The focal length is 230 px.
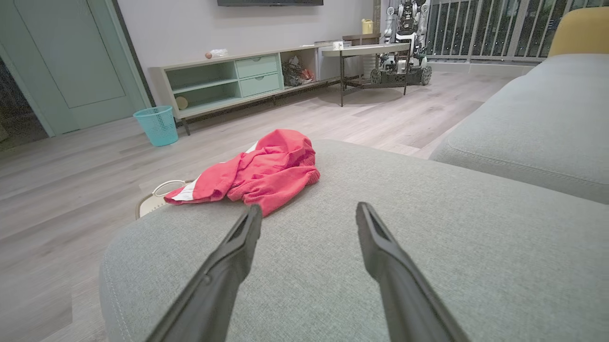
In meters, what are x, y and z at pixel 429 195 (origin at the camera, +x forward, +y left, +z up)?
(0.303, -0.162, -0.008)

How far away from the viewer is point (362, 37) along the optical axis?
2.707 m

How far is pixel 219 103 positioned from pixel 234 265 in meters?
2.169

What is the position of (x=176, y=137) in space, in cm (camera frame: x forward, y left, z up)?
(180.6, 99.0, 40.6)

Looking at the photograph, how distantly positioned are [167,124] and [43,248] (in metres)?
1.080

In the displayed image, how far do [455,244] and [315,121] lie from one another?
5.817ft

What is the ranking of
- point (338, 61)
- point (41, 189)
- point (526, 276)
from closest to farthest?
1. point (526, 276)
2. point (41, 189)
3. point (338, 61)

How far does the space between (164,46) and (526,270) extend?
2.445 metres

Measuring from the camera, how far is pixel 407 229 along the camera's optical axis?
0.837 ft

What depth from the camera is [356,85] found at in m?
2.655

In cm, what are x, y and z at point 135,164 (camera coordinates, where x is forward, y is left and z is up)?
(149.5, 108.9, 16.7)

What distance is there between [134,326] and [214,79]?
2.245 metres

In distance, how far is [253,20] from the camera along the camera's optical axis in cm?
220.3

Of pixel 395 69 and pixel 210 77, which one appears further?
pixel 395 69

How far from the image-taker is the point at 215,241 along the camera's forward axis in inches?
11.29

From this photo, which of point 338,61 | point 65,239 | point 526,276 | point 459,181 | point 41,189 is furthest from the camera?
point 338,61

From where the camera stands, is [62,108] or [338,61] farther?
[338,61]

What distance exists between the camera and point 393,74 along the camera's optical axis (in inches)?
105.38

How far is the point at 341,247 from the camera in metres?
0.246

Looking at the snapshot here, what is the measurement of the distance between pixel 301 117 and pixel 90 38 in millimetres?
1920

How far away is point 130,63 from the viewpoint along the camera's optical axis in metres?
1.773

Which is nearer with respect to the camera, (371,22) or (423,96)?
(423,96)

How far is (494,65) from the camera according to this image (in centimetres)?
287.0
